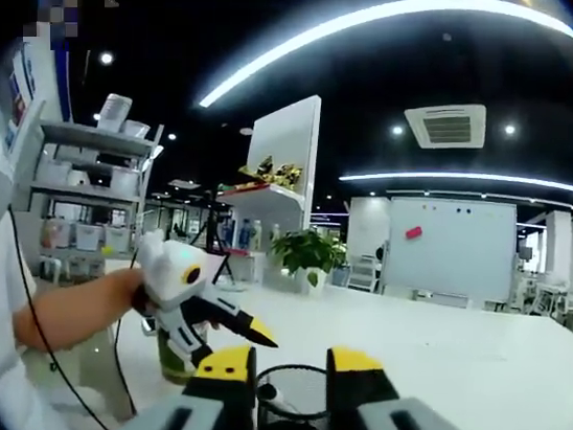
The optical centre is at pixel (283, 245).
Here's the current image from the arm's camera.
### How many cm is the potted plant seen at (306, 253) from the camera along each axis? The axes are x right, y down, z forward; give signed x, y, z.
(5.7, 5.1, 99.6)

